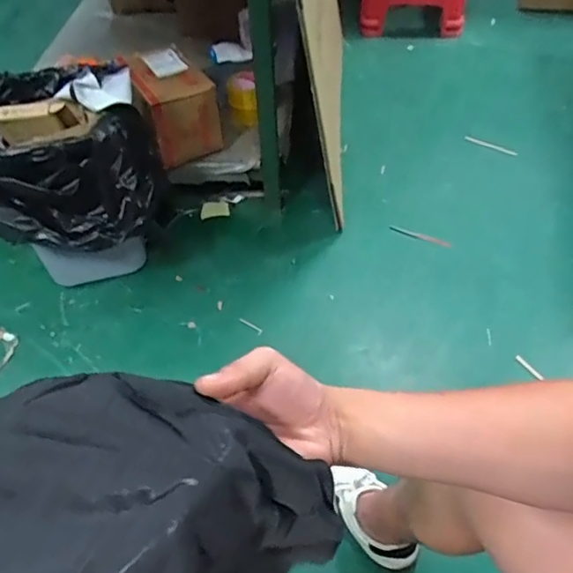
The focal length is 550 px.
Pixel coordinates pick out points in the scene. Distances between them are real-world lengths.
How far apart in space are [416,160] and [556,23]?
797 millimetres

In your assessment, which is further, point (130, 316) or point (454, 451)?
point (130, 316)

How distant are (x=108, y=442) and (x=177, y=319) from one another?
2.803 ft

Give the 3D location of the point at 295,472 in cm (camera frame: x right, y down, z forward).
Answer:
(0.6, 12.3, 36.8)

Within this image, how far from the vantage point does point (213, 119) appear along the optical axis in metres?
1.248

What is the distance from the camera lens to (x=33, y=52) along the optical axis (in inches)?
81.87

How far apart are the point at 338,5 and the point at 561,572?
1841mm

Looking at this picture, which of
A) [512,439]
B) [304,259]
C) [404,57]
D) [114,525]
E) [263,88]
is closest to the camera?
[114,525]

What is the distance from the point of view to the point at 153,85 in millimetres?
1232

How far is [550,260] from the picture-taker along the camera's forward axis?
1406 mm

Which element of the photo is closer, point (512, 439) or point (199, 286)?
point (512, 439)

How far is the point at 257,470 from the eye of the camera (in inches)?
13.98

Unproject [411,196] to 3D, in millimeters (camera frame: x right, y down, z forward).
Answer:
(347, -252, 1544)

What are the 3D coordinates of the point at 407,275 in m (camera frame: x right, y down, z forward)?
(0.292, -0.027, 1.335)

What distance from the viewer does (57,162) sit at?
0.982 metres

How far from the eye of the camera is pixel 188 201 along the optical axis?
1396 mm

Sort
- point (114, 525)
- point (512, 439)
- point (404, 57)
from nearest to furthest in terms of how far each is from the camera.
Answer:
point (114, 525), point (512, 439), point (404, 57)

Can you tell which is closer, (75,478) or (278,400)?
(75,478)

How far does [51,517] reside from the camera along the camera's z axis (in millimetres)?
316

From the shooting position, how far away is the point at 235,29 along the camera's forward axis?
1770 millimetres

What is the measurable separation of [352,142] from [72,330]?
2.974ft

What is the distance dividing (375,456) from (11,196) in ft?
2.904

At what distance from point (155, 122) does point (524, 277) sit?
0.971 m
